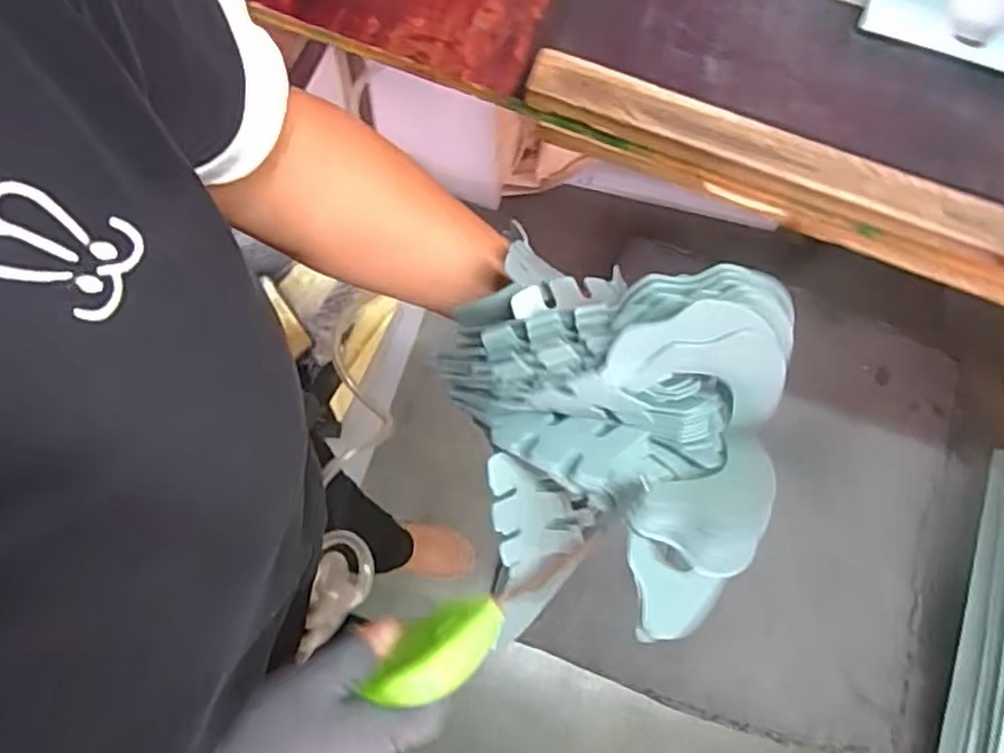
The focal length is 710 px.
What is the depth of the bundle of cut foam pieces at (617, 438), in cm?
37.9
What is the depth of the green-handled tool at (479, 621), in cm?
34.9
